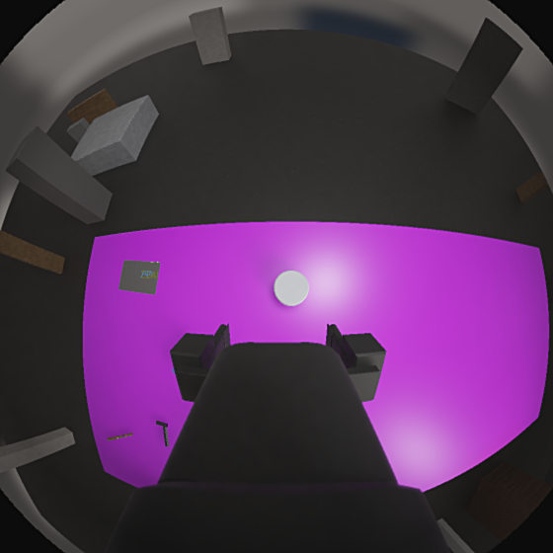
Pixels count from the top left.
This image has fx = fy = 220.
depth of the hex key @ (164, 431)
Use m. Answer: 0.251 meters.
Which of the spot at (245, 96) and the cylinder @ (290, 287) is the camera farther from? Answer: The spot at (245, 96).
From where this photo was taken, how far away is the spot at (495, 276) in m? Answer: 0.289 meters.
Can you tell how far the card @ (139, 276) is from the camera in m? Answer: 0.313 meters.
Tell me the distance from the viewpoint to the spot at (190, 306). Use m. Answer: 0.300 meters.
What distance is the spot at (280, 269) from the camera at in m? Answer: 0.307 meters.
